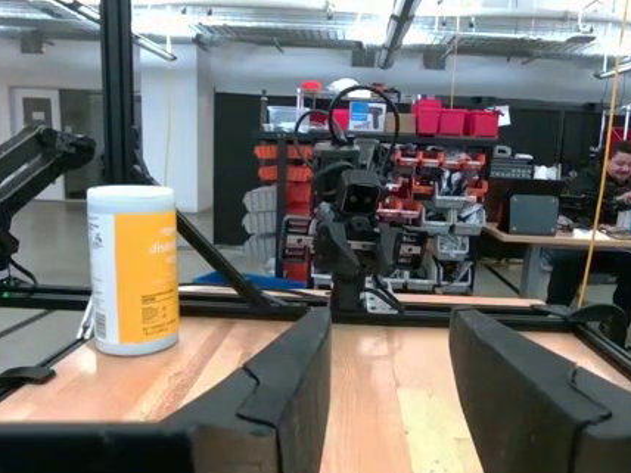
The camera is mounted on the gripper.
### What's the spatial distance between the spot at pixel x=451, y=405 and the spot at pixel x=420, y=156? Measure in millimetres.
2018

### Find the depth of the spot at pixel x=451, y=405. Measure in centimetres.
51.4

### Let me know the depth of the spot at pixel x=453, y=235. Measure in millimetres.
2311

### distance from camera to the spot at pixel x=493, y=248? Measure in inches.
100.3

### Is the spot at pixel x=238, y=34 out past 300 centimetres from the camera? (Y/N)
Y

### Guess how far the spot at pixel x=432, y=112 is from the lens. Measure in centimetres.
234.4

